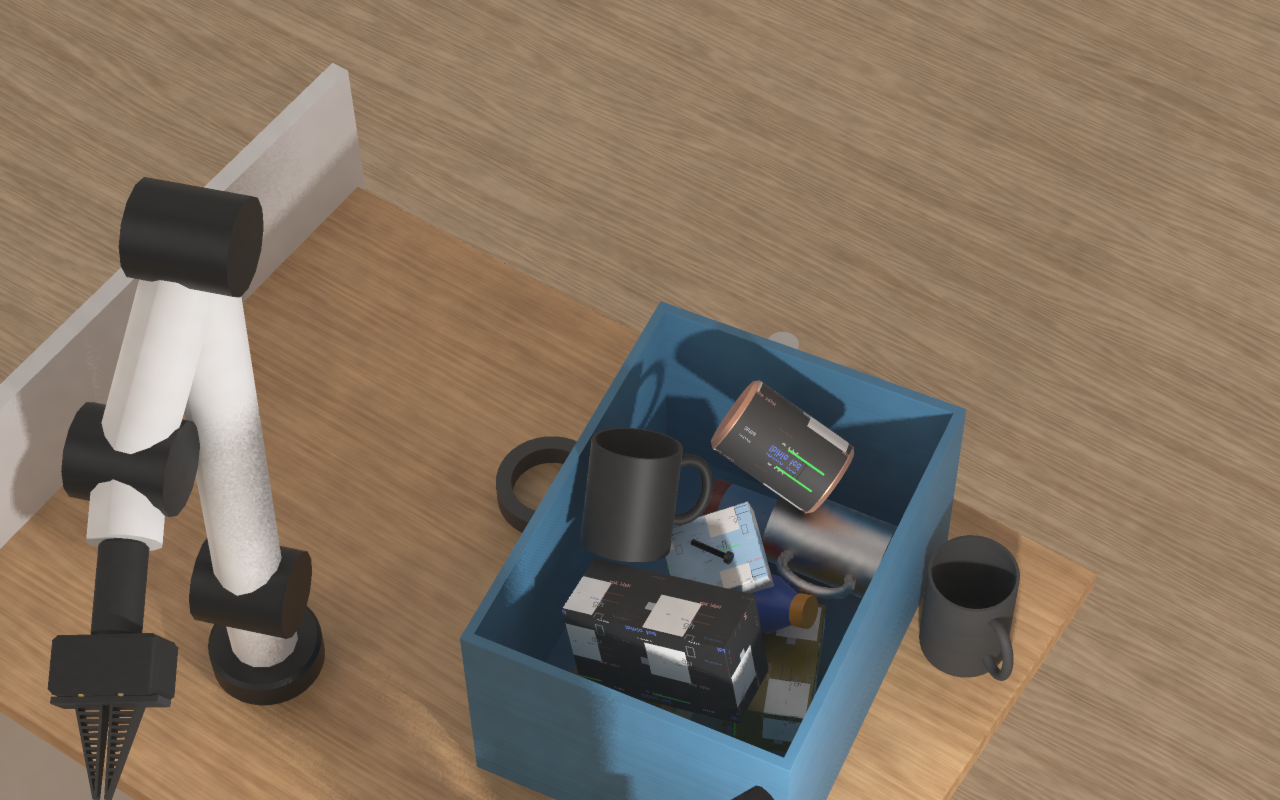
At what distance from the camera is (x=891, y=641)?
2.348 metres

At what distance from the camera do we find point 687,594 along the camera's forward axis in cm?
221.5

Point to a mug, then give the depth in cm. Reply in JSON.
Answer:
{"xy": [972, 586], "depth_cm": 240.2}

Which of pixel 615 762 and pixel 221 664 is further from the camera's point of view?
pixel 221 664

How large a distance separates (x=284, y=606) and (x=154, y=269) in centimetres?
41.9

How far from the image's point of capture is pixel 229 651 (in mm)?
2369

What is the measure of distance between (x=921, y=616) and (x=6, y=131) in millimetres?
2155

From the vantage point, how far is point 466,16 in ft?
13.755

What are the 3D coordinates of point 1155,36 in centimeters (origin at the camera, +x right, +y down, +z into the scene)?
(82.8, -58.4, 414.2)

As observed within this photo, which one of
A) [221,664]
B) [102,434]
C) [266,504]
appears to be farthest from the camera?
[221,664]

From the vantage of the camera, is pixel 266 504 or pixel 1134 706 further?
pixel 1134 706

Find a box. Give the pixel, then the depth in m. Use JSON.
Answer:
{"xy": [667, 639], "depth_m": 2.187}

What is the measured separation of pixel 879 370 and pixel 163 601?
1.542m

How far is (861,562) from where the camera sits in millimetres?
2305

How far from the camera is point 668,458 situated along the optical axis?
2.226 metres

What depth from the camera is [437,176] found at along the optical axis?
3983mm

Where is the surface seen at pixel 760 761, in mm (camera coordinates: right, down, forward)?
(98, 293, 2088)

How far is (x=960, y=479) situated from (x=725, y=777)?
1.549 m

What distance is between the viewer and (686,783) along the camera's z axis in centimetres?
217.5
